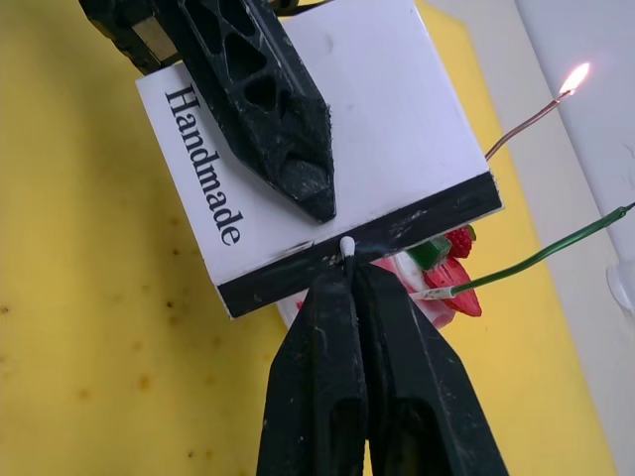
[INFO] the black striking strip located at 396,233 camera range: 115 mm
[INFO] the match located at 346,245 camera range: 111 mm
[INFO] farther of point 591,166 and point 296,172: Point 591,166
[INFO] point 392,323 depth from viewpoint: 72 mm
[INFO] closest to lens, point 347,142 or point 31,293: Point 347,142
